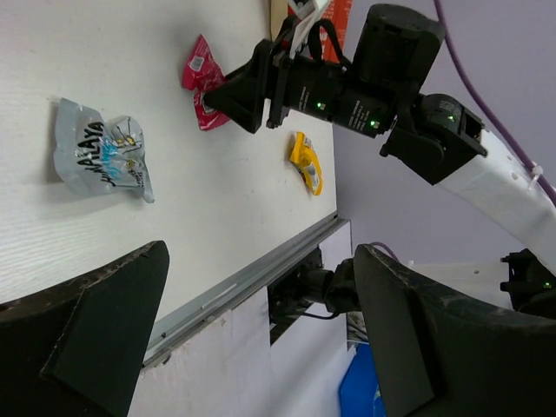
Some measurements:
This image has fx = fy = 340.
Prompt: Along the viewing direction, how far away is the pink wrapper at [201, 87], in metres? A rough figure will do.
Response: 0.39 metres

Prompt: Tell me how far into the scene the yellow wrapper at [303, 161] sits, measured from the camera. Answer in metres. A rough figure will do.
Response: 0.60 metres

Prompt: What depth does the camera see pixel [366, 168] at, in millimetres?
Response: 810 millimetres

